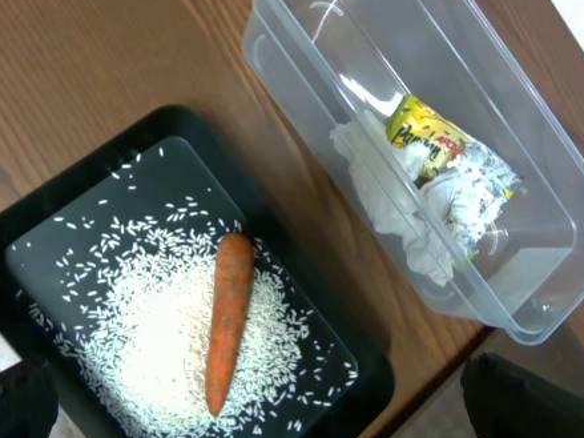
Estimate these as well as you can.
whats closer to the camera the point at (56, 354) or the point at (123, 43)
the point at (56, 354)
Along the viewing direction, how far away is the point at (121, 85)?
32.6 centimetres
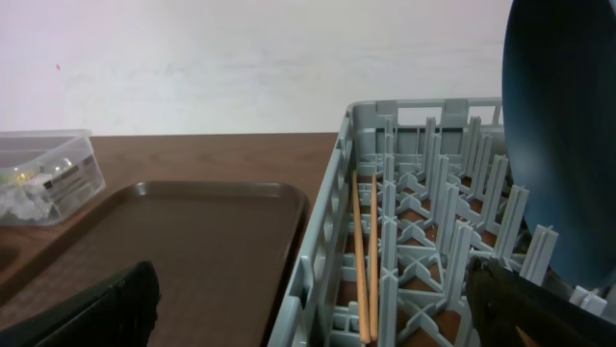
whats closer to the camera the point at (66, 29) or the point at (108, 315)
the point at (108, 315)
Along the viewing direction, how far away is the point at (232, 143)?
63.4 centimetres
